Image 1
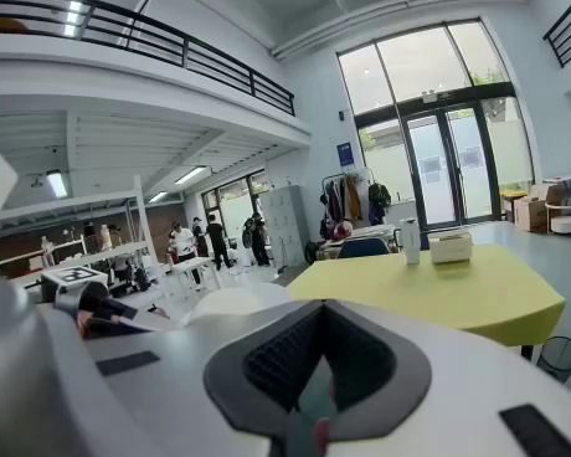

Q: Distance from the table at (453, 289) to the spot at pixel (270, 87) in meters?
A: 4.32 metres
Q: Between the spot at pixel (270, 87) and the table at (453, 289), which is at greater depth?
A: the spot at pixel (270, 87)
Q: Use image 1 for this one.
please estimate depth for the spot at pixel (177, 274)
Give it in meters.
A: 3.95 metres
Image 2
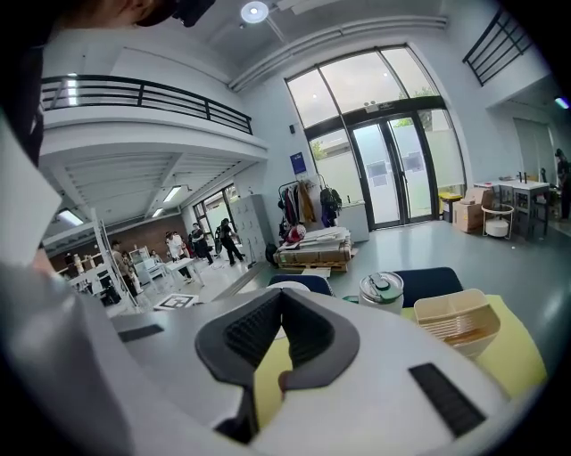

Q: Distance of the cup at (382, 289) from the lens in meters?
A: 0.21 metres
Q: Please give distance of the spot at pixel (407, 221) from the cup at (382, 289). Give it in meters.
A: 3.43 metres
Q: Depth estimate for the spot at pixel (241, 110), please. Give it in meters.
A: 3.03 metres
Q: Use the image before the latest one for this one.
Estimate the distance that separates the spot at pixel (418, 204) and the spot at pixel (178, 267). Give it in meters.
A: 5.11 metres
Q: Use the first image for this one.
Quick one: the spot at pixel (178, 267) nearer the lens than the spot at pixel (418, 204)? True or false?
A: false
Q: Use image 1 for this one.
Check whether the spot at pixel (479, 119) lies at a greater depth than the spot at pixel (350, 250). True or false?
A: true
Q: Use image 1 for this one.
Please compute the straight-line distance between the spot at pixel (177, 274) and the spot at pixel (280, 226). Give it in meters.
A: 2.47 metres
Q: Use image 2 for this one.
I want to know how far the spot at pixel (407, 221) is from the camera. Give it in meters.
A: 2.44 metres
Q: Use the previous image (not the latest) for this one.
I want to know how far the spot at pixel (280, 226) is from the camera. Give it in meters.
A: 4.39 metres
